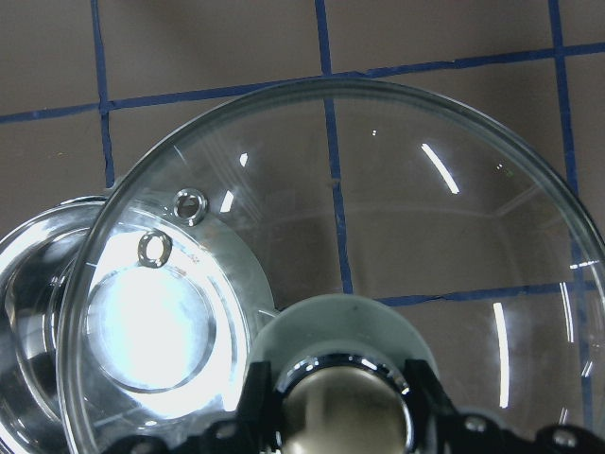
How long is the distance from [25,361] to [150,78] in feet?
0.993

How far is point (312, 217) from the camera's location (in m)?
0.441

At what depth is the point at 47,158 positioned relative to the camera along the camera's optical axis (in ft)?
1.575

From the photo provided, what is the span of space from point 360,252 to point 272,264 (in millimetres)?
92

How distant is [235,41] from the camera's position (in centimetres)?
46.5

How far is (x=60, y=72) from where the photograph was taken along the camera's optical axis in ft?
1.570

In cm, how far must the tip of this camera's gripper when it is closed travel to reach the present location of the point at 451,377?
33.8

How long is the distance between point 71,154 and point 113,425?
0.293m

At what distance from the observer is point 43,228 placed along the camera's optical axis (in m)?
0.351

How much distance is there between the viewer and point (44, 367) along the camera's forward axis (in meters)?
0.402

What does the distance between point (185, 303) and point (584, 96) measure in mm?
432

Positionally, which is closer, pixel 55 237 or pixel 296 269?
pixel 55 237

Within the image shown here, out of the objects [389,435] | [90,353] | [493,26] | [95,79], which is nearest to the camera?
[389,435]

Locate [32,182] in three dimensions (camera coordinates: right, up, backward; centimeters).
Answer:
(-29.9, 4.9, -48.1)

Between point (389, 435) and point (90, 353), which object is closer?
point (389, 435)

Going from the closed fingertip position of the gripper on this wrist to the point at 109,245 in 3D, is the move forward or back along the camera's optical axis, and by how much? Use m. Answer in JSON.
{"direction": "forward", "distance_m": 0.040}

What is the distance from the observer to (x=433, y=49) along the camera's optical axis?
0.452m

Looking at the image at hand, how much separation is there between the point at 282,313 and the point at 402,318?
4.2 centimetres

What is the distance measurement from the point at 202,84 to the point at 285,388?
0.405 meters

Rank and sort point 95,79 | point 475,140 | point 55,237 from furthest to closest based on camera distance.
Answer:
point 95,79 > point 55,237 > point 475,140

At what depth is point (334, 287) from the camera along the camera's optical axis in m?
0.457

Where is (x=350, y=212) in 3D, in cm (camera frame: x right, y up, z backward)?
(4.6, 1.5, -44.6)

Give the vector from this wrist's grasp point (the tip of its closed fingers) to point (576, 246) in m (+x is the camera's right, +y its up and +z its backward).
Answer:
(0.102, 0.049, -0.024)

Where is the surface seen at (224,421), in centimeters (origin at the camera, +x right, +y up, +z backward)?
(-2.1, -5.0, -11.3)

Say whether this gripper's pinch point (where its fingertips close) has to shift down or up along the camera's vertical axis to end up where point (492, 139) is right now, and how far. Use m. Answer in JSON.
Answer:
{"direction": "up", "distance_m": 0.095}

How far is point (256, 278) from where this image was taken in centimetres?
31.2
